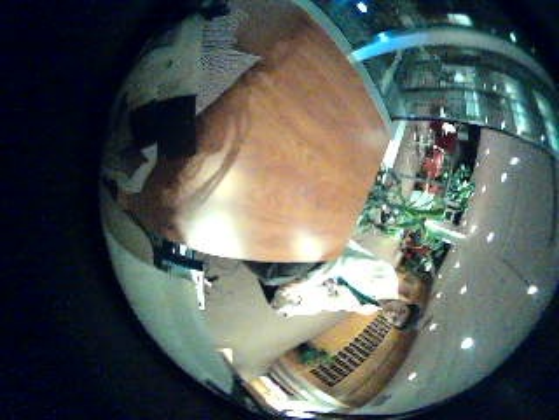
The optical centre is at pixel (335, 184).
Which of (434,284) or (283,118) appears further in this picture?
(434,284)

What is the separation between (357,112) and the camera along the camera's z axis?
0.390 m

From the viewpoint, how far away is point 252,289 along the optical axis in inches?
40.02

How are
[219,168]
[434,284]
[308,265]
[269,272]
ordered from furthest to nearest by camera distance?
[434,284]
[308,265]
[269,272]
[219,168]

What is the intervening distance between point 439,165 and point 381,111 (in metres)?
4.237

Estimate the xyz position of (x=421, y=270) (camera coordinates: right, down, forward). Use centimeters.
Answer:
(422.5, 417.4, 492.8)

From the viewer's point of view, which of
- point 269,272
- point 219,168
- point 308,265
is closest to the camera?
point 219,168

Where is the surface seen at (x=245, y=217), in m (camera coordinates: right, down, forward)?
(-0.188, 0.069, 0.236)

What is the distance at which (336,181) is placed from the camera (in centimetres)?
39.8

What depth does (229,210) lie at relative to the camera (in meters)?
0.210

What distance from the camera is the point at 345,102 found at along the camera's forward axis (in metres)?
0.346

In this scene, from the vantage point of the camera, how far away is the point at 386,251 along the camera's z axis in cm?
378.7

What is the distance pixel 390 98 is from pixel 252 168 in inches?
48.55

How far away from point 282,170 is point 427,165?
5038 millimetres

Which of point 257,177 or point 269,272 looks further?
point 269,272

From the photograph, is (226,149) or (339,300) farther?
(339,300)

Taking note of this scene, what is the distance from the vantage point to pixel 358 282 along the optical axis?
0.676 metres

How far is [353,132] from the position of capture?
40.0cm

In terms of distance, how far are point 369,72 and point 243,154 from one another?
1062 millimetres

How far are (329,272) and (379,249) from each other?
125.29 inches

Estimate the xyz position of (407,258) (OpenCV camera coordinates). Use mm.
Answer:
(3450, 3483, 5237)

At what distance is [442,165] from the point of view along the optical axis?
3667mm

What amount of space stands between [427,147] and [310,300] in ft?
16.894
